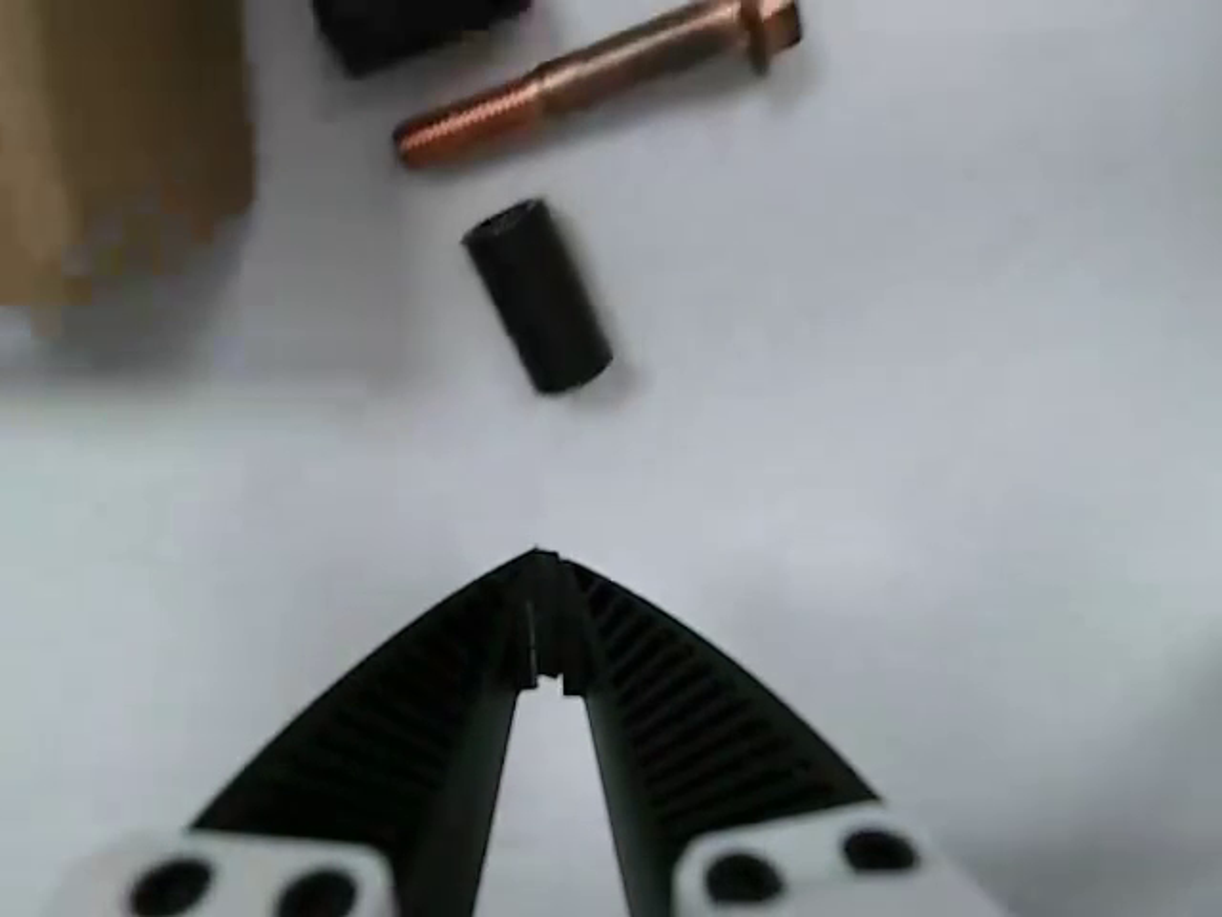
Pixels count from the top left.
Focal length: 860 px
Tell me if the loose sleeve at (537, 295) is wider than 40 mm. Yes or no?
No
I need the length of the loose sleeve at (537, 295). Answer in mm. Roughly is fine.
37
